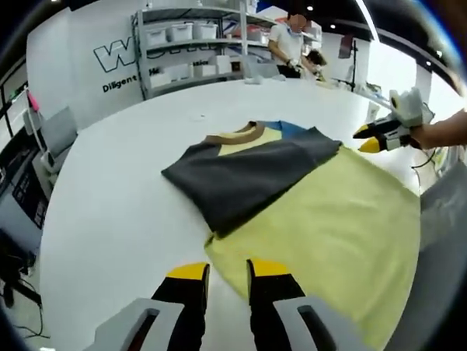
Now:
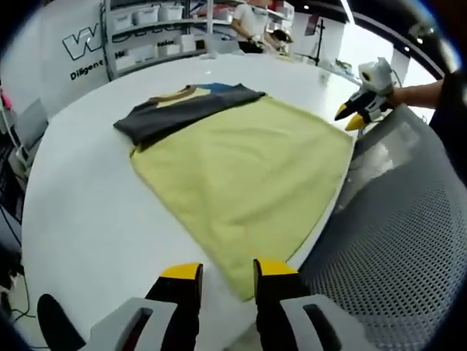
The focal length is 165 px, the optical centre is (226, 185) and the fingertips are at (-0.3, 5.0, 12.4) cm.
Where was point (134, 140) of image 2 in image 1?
[205, 214]
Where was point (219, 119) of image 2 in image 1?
[312, 186]
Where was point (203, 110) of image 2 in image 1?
[294, 171]
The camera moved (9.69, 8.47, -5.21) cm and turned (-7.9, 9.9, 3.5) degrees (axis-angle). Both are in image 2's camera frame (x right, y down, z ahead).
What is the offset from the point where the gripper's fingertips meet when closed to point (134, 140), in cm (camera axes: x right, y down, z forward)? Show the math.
In image 1: (205, 214)
Lens distortion: too large to triangulate
Depth by eye ≈ 22.1 cm
Right of the camera ≈ -14.4 cm
Down from the camera ≈ -7.1 cm
Offset = (right, down, depth) − fingertips = (-14.4, -7.1, 22.1) − (-0.3, 5.0, 12.4) = (-14.1, -12.1, 9.7) cm
Would closing now pinch that exact spot? no
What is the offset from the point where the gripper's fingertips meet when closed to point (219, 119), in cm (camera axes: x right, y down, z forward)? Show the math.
In image 1: (312, 186)
Lens distortion: too large to triangulate
Depth by eye ≈ 28.2 cm
Right of the camera ≈ -1.3 cm
Down from the camera ≈ -12.0 cm
Offset = (right, down, depth) − fingertips = (-1.3, -12.0, 28.2) − (-0.3, 5.0, 12.4) = (-1.0, -17.0, 15.8) cm
Would closing now pinch that exact spot? no
